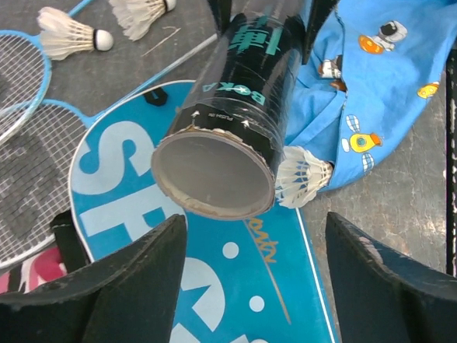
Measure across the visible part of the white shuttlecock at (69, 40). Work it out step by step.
True size ≈ 5.5 cm
Endpoints: (61, 59), (78, 22)
Apparent size = √((78 - 61)² + (59 - 22)²) = 41 px
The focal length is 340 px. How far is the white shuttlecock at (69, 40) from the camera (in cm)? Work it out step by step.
Depth = focal length × true size / apparent size = 340 × 5.5 / 41 = 45.6 cm
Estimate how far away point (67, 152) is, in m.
0.419
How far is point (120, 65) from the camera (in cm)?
46.5
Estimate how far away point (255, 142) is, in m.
0.162
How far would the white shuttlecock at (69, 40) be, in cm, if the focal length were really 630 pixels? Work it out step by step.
Depth = focal length × true size / apparent size = 630 × 5.5 / 41 = 84.5 cm
